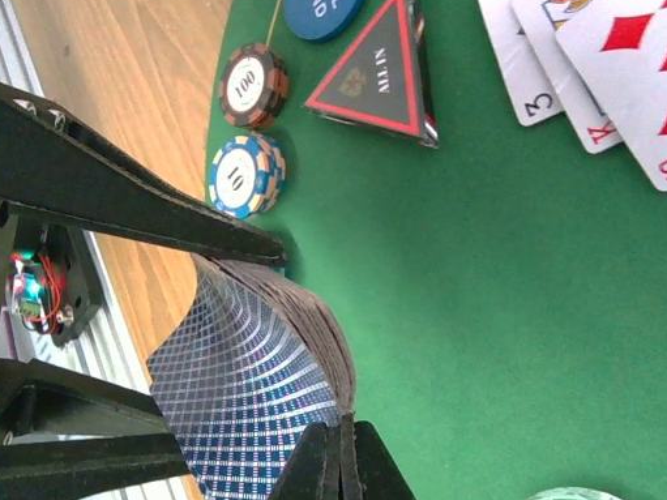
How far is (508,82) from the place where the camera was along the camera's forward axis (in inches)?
6.98

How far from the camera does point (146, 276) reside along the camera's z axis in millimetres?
326

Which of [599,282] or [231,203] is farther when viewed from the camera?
[231,203]

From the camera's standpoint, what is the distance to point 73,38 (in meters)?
0.404

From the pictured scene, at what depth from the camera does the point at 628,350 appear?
0.502 ft

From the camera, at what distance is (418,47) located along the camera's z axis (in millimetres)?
197

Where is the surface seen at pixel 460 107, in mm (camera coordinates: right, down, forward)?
(47, -53, 193)

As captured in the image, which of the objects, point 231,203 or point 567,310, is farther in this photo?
point 231,203

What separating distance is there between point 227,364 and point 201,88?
21.1cm

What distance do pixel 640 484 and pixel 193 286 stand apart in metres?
0.232

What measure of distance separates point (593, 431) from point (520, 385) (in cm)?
2.6

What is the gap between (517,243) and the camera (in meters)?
0.176

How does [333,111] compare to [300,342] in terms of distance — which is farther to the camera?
[333,111]

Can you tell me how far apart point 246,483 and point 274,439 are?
0.037 ft

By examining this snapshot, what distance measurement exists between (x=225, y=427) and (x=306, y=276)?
0.400 ft

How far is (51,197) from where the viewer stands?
3.83 inches

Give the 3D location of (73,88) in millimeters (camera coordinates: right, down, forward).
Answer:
(-201, -125, 400)

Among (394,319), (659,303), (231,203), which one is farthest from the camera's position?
(231,203)

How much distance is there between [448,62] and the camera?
0.197m

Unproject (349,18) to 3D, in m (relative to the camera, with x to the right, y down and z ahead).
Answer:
(0.007, -0.100, 0.225)

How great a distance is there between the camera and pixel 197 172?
29.6cm

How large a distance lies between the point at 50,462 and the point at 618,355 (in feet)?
0.519

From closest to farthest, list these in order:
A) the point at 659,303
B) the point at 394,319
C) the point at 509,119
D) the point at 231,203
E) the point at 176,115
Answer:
the point at 659,303, the point at 509,119, the point at 394,319, the point at 231,203, the point at 176,115
